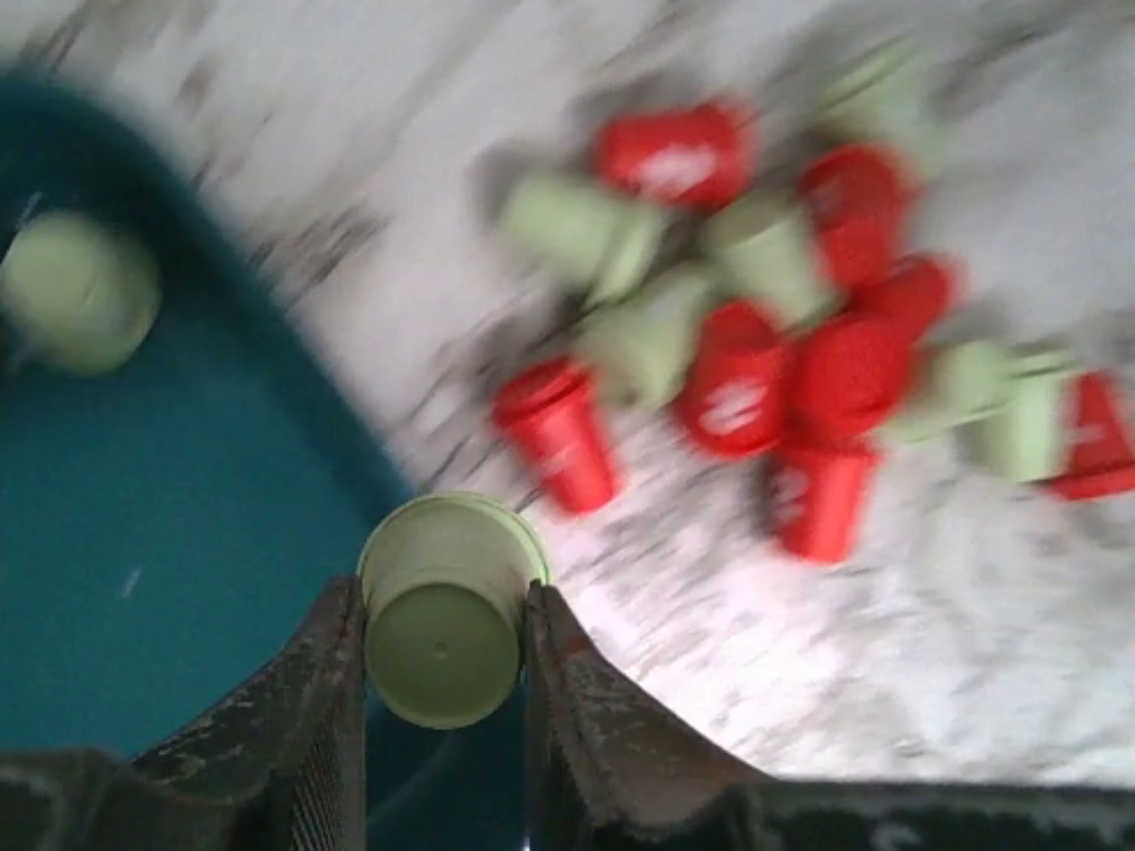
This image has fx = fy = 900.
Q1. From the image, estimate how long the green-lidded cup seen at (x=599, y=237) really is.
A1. about 4.7 centimeters

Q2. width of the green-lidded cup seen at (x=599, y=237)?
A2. about 2.9 centimeters

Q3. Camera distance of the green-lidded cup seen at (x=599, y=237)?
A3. about 26.5 centimeters

